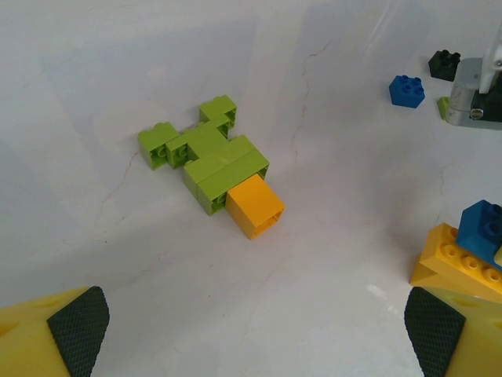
**Is the x-value of the small blue brick at pixel (406, 90) larger than that of the long lime brick at pixel (212, 190) in the image?**
yes

**If the photo were cut along a vertical line running between the small blue brick at pixel (406, 90) and the long lime brick at pixel (212, 190), which piece would hold the long lime brick at pixel (212, 190), the right or left one?**
left

